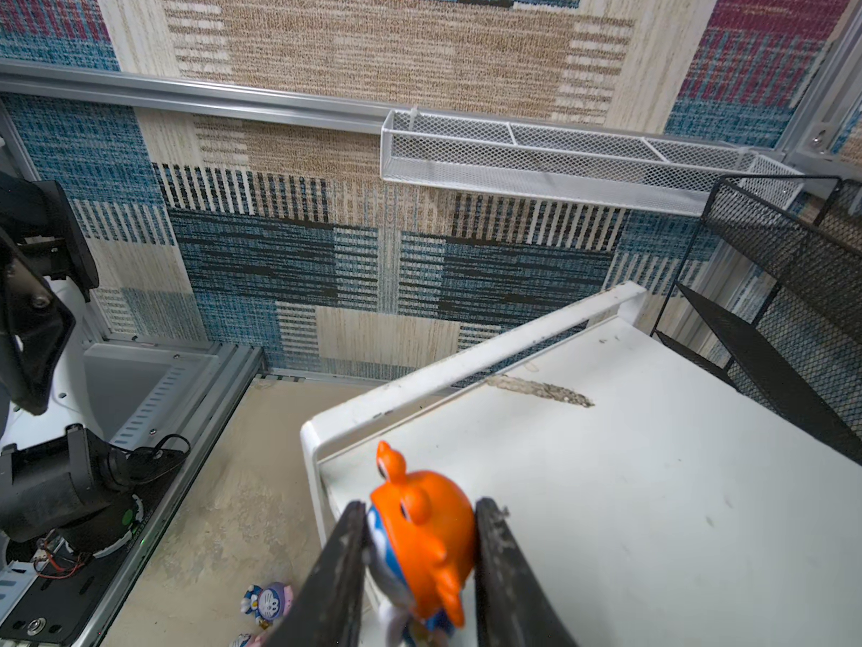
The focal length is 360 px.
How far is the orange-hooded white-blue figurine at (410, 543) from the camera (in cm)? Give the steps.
Physical span ≈ 2.3 cm
Edge pixels: (373, 543), (475, 543)
Span in the image = 475 - 373 = 102 px
Depth = focal length · physical span / span in the image = 360 · 2.3 / 102 = 8.1 cm
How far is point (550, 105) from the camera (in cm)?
44.5
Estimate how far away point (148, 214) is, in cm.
55.6
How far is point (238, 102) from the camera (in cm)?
44.5
